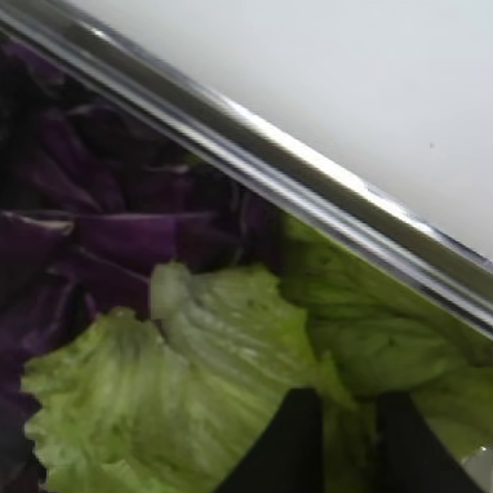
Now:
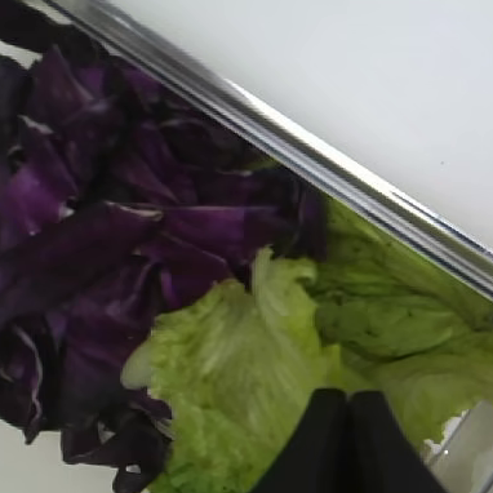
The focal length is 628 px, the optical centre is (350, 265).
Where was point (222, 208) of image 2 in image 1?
[148, 216]
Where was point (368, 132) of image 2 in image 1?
[338, 112]
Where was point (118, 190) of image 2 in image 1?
[23, 196]
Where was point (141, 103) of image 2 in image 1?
[39, 87]
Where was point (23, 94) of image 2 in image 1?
out of view
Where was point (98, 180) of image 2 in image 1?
out of view
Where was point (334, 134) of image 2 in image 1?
[297, 116]
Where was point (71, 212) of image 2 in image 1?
out of view
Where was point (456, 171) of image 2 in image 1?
[448, 157]
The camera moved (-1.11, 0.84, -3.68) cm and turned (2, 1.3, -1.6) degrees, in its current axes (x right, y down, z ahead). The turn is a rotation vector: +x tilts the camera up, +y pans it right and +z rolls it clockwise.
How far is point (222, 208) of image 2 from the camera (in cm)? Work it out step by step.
Same point in image 1: (148, 216)
Lens distortion: small
Corrected for the turn = (148, 216) rotated by (-2, -1.3, 1.6) degrees = (134, 232)
Parallax in x = 134 − 222 = -88 px
Pixels from centre = 134 − 350 = -216 px
Depth = (focal length × move right − pixels from centre × move ahead) ÷ parallax = (628 × (-1.11) − (-216) × (-3.68)) ÷ (-88) = (-697.08 − 794.88) ÷ (-88) = -1491.96 ÷ (-88) = 17.0 cm
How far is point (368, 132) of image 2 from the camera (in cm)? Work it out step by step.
Same point in image 1: (338, 112)
Lens distortion: small
Corrected for the turn = (338, 112) rotated by (-2, -1.3, 1.6) degrees = (328, 134)
Parallax in x = 328 − 368 = -40 px
Pixels from centre = 328 − 350 = -22 px
Depth = (focal length × move right − pixels from centre × move ahead) ÷ parallax = (628 × (-1.11) − (-22) × (-3.68)) ÷ (-40) = (-697.08 − 80.96) ÷ (-40) = -778.04 ÷ (-40) = 19.5 cm
